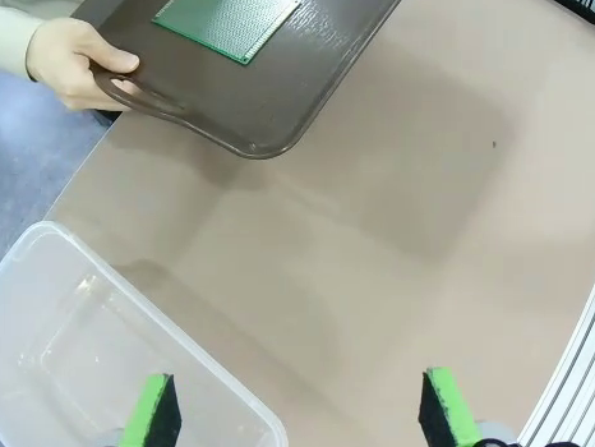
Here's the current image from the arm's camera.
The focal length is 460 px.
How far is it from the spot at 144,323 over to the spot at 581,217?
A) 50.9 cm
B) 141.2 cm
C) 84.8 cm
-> A) 50.9 cm
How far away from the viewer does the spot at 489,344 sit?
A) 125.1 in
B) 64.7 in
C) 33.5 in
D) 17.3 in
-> D) 17.3 in
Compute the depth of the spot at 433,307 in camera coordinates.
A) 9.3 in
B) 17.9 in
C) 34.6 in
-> B) 17.9 in
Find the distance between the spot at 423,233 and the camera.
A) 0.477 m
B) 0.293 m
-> A) 0.477 m
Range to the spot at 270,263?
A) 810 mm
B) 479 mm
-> B) 479 mm
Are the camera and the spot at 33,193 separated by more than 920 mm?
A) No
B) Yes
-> B) Yes
